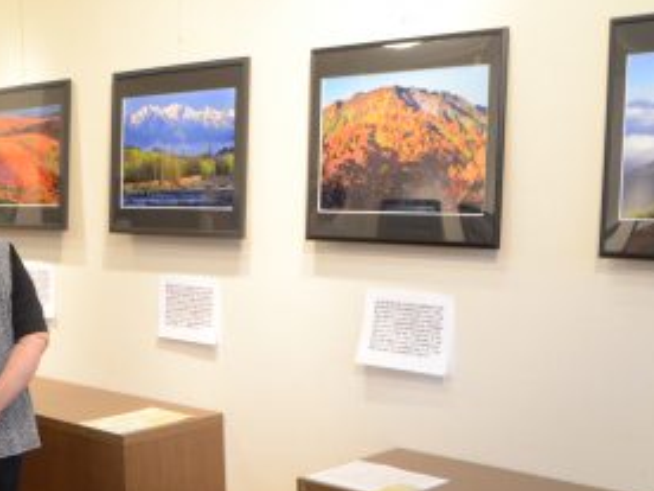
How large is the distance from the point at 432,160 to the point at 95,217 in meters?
1.58

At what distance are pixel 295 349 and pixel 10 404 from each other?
93 centimetres

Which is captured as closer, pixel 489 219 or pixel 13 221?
pixel 489 219

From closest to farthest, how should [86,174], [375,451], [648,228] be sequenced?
1. [648,228]
2. [375,451]
3. [86,174]

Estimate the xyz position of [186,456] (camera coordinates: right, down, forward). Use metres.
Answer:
(-0.46, 0.69, 3.22)

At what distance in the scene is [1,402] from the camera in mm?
2617

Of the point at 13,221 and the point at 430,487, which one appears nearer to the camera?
the point at 430,487

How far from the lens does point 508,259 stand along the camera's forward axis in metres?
2.69

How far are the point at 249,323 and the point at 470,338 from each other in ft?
2.73

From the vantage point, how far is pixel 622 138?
8.02 feet

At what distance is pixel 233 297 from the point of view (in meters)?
3.35

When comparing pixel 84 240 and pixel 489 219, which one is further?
pixel 84 240

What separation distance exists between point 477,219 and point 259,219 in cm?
83

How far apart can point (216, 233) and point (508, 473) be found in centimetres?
125

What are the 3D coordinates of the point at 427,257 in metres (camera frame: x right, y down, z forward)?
(0.28, 0.04, 2.85)

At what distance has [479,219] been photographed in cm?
270

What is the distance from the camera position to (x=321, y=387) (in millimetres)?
3106

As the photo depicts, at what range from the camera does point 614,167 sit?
245 centimetres

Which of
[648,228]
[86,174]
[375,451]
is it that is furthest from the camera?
[86,174]

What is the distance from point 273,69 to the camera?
3.20 meters

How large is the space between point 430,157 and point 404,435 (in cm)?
80

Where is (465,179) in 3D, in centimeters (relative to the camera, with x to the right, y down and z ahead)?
(36, -17, 272)

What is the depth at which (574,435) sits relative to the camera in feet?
8.44
